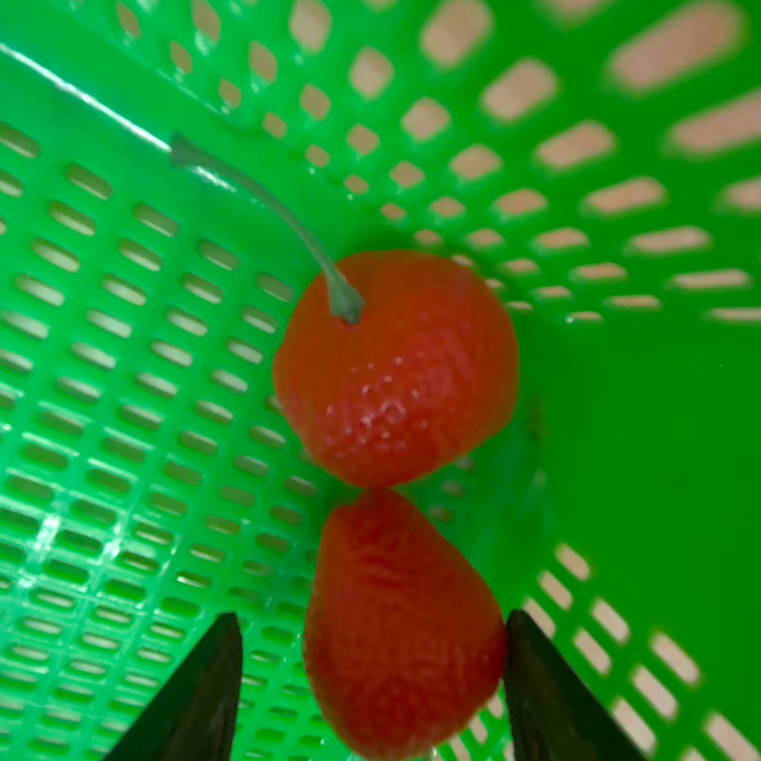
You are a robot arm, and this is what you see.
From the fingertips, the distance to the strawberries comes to 1 cm.
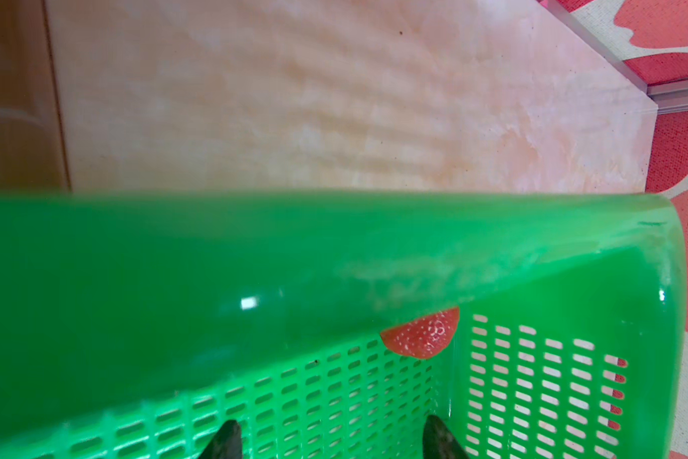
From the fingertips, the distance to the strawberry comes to 7 cm.
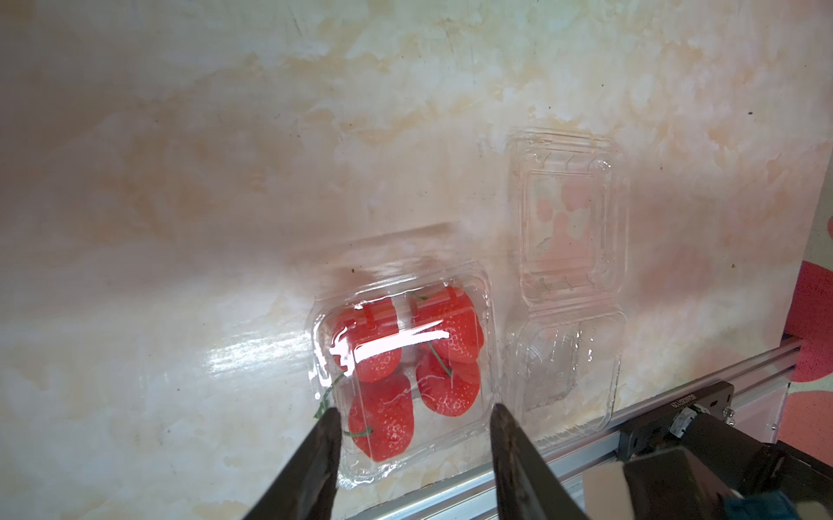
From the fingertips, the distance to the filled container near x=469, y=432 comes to 16 cm.
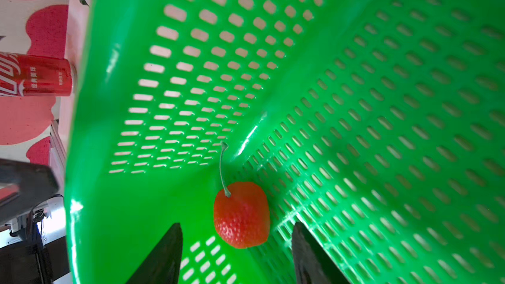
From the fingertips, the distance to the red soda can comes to 42 cm.
